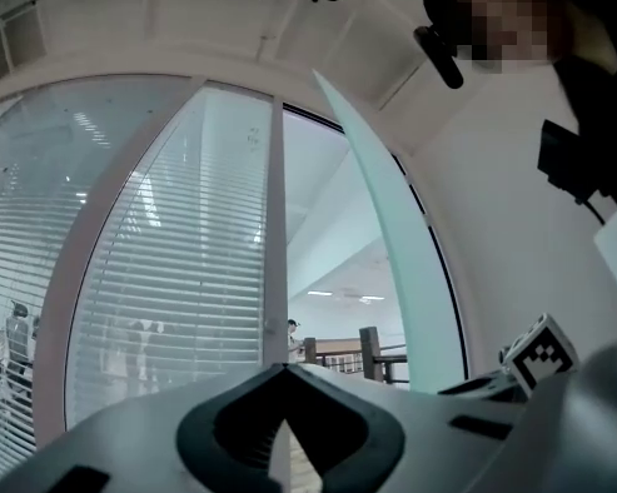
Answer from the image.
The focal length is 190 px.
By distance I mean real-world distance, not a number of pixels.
Q: Distance from the spot at pixel (394, 149) to the spot at pixel (321, 155)? A rough figure will do.
A: ~143 cm
Q: what is distance of the spot at pixel (338, 252) to the camera
A rough figure will do.
A: ~262 cm
Q: camera to the spot at pixel (321, 155) distance pls
A rough figure will do.
A: ~259 cm
Q: Which one is more distant from the lens: the spot at pixel (239, 278) or the spot at pixel (394, 149)?
A: the spot at pixel (394, 149)
Q: From the camera, how far is the spot at pixel (304, 284)? A rough figure will do.
A: ~327 cm
